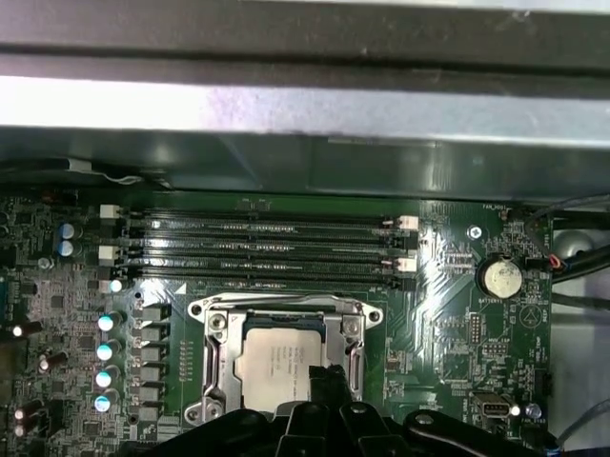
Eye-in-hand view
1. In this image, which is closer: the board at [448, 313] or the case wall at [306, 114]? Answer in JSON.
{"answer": "case wall"}
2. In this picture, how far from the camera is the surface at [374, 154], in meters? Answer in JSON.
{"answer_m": 0.11}
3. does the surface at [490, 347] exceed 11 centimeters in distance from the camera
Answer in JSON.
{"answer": true}
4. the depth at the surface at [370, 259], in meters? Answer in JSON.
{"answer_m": 0.20}
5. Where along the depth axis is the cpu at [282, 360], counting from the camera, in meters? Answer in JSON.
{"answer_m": 0.19}
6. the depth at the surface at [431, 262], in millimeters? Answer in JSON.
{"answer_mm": 202}
